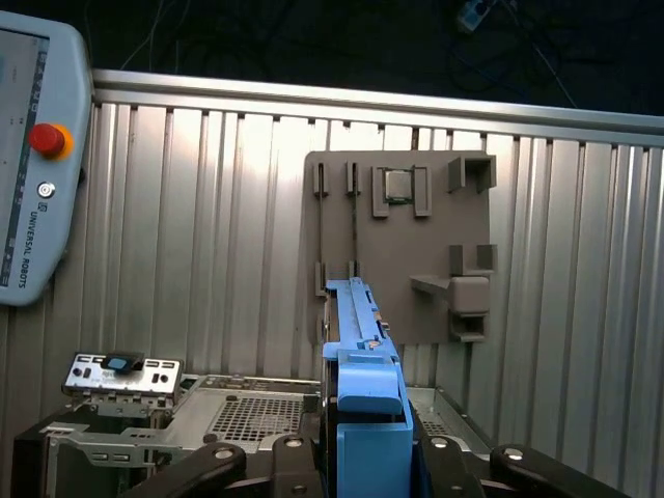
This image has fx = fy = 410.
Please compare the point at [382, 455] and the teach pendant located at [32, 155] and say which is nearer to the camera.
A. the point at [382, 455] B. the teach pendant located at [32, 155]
A
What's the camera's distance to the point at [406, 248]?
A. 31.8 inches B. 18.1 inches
B
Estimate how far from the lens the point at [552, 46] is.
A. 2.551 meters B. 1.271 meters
B
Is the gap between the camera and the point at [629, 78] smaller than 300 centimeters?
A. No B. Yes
B
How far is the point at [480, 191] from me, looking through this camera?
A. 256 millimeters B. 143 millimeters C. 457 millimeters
C
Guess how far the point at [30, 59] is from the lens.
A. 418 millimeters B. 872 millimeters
A
